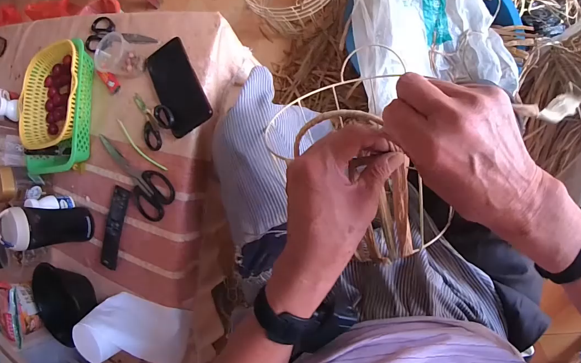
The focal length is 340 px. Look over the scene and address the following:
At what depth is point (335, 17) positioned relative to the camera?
0.872m

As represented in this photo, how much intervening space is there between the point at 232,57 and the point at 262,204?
0.908ft

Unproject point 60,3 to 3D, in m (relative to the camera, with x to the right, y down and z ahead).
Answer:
(-0.800, -0.547, 0.825)

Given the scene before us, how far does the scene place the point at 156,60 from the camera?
535 mm

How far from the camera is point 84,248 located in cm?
56.8

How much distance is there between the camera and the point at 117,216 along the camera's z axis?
20.83 inches

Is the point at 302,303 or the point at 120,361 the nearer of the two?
the point at 302,303

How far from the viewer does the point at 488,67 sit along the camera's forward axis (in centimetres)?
64.4

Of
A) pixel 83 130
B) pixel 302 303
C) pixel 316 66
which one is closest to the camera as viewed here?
pixel 302 303

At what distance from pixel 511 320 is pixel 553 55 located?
0.711 metres

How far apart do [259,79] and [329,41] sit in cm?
45.2

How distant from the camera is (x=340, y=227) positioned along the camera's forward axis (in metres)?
0.273

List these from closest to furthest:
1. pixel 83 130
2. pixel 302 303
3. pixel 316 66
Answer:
1. pixel 302 303
2. pixel 83 130
3. pixel 316 66

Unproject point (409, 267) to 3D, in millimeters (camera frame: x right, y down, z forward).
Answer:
(146, 113, 402)

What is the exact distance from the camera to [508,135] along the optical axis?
0.652ft

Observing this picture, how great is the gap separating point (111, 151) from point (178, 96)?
0.169 metres

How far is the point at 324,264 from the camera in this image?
0.280 metres

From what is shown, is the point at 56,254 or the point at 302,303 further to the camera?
the point at 56,254

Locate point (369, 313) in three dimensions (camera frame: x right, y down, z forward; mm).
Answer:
(86, 154, 363)

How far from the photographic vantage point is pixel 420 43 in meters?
0.670

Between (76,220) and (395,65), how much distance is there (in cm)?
67.6

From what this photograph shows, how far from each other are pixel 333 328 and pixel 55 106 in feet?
2.157
